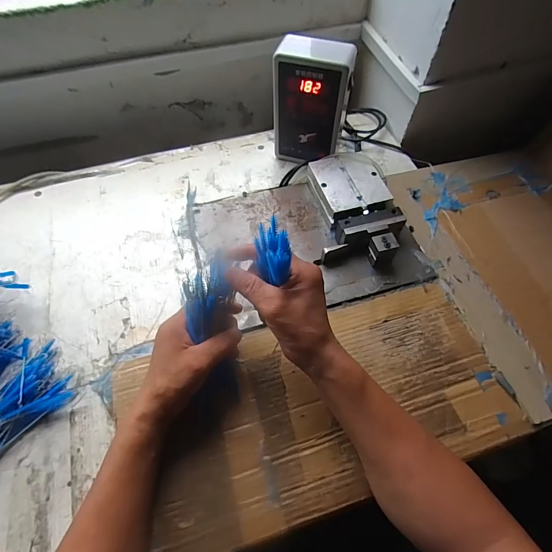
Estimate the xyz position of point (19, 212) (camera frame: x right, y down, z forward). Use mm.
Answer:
(-424, -104, 559)

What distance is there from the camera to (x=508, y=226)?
522mm

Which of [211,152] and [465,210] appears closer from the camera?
[465,210]

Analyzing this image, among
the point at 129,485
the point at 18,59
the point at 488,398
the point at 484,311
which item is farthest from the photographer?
the point at 18,59

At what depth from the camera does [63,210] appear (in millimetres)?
558

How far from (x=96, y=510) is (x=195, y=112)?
26.50 inches

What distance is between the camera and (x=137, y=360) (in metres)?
0.423

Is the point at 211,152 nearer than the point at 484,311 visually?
No

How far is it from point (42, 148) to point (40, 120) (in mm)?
74

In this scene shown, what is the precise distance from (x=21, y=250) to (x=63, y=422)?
0.281m

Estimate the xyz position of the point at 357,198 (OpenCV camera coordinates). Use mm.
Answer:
(120, -114, 498)

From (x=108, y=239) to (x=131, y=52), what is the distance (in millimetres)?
328

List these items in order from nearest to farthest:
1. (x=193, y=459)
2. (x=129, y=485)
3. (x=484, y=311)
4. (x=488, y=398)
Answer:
(x=129, y=485) < (x=193, y=459) < (x=488, y=398) < (x=484, y=311)

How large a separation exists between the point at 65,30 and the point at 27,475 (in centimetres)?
61.3

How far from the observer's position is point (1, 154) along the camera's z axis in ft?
2.179

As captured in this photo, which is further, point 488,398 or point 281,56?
point 281,56

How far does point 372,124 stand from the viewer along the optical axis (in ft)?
2.197

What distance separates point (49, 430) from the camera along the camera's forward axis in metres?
0.384

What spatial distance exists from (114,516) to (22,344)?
0.248 m

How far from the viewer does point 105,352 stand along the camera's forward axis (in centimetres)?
43.2

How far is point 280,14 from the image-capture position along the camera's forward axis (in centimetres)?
60.2

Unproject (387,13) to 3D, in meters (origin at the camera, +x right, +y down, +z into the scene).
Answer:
(0.193, -0.454, 0.584)

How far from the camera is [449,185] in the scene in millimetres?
574
